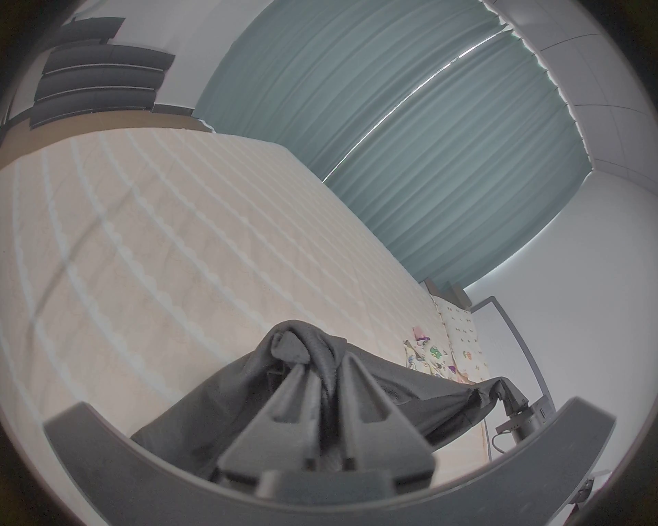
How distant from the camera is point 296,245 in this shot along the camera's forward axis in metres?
0.450

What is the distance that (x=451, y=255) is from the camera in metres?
1.461

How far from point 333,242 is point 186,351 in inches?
20.61

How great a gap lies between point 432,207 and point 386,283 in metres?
0.972

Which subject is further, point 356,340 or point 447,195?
point 447,195

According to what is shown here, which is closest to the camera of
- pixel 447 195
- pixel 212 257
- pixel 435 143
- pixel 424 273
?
pixel 212 257

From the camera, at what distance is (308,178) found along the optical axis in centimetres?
92.9

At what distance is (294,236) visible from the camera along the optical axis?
473 millimetres

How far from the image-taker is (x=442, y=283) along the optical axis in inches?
63.97

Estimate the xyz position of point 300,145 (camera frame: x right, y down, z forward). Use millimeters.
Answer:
(-230, -968, 1290)

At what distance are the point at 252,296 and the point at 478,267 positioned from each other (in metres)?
2.000

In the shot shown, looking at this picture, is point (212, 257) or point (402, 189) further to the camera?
point (402, 189)

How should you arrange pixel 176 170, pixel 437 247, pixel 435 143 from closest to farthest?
pixel 176 170 < pixel 435 143 < pixel 437 247

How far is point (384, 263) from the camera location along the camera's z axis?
0.925 m

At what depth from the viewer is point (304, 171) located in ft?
3.168

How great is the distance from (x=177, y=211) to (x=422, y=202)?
152.7cm

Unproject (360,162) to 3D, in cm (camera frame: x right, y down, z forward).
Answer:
(24.7, -78.7, 126.6)

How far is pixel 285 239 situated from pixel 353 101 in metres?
1.339

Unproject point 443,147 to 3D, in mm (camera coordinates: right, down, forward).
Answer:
(875, -875, 1058)

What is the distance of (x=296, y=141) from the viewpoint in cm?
128.2

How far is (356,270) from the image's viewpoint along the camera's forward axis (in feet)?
2.026

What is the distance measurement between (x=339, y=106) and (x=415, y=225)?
1138 mm

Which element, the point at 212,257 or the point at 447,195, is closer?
the point at 212,257
